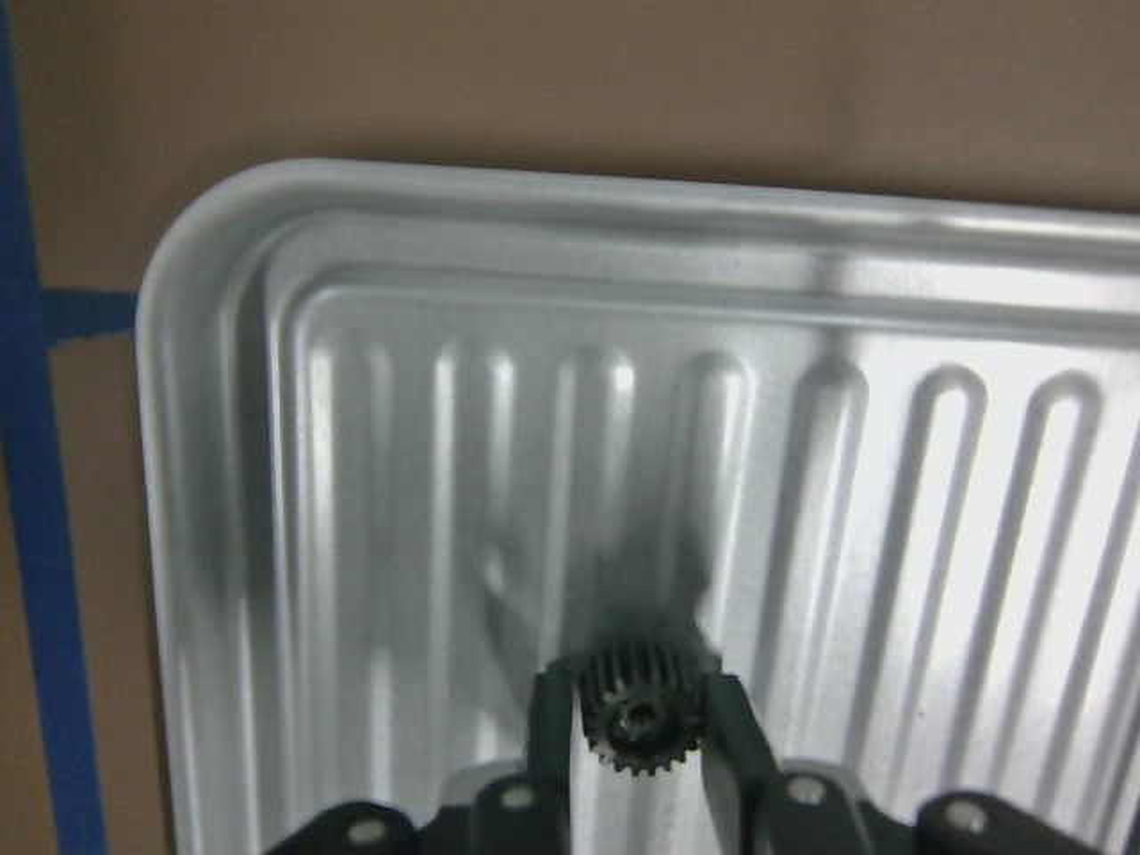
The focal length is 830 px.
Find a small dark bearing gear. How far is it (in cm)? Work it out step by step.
Location: (638, 690)
Opposite edges: (640, 642), (640, 772)
Span in pixels = 772 - 642 = 130 px
True span ≈ 2.2 cm
Depth = focal length * true span / span in pixels = 830 * 2.2 / 130 = 14.0 cm
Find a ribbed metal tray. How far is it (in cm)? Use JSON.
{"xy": [472, 419], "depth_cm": 14.2}
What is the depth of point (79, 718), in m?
0.159
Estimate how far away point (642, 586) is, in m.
0.151
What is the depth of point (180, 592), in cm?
14.5
